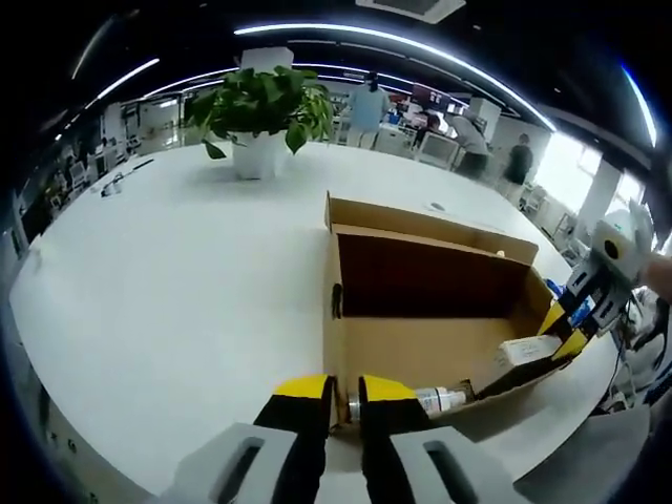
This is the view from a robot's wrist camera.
Verify: the point at x=280, y=170 has smaller depth from the camera than the point at x=292, y=86. Answer yes or no.
No

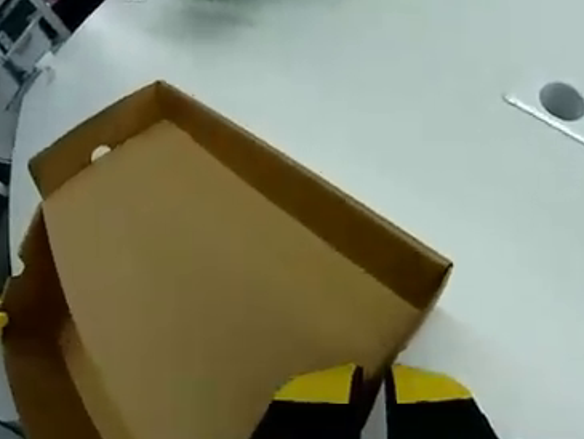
Verify: the point at x=306, y=87 has smaller depth from the camera than the point at x=236, y=377. Answer yes or no.
No

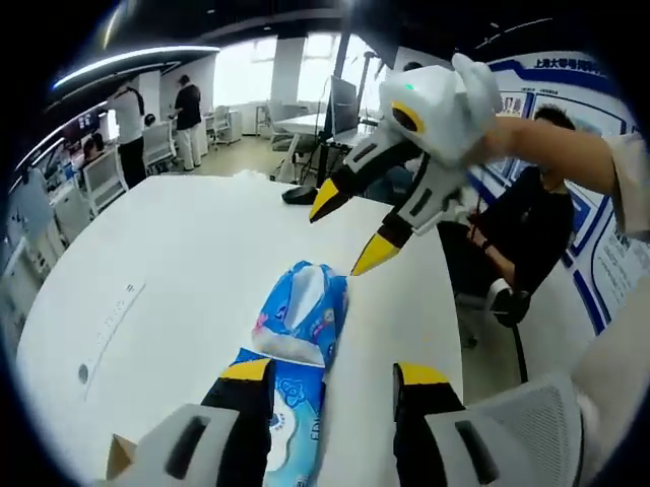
Verify: the point at x=311, y=97 has smaller depth from the camera than the point at x=474, y=397. Answer yes or no.
No

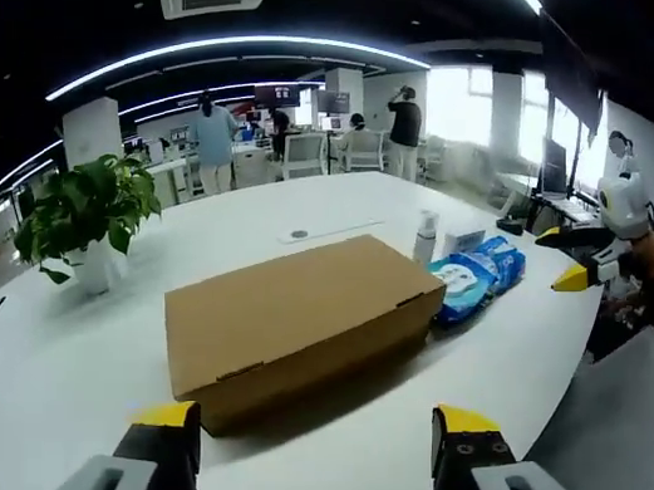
Verify: the point at x=502, y=411 has smaller depth from the camera than the point at x=155, y=101. Answer yes or no.
Yes

